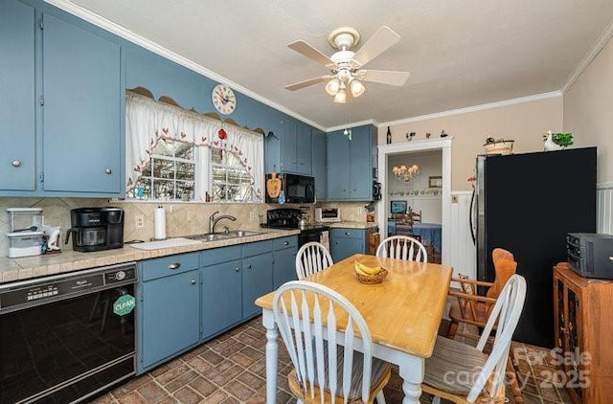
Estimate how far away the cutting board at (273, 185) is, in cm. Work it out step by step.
Edges: (274, 172), (274, 199)
Actual size ≈ 36.8 cm
Size in the image = 199 − 172 = 27 px
Focal length ≈ 260 px
Distance = focal length × actual size ÷ size in the image = 260 × 36.8 ÷ 27 = 354.4 cm
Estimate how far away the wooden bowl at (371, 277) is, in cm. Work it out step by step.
Edges: (356, 277), (387, 273)
Actual size ≈ 19.7 cm
Size in the image = √((387 − 356)² + (277 − 273)²) = 31 px
Distance = focal length × actual size ÷ size in the image = 260 × 19.7 ÷ 31 = 165.2 cm
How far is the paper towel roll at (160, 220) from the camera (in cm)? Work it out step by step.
Edges: (159, 205), (160, 239)
Actual size ≈ 31.2 cm
Size in the image = √((160 − 159)² + (239 − 205)²) = 34 px
Distance = focal length × actual size ÷ size in the image = 260 × 31.2 ÷ 34 = 238.6 cm
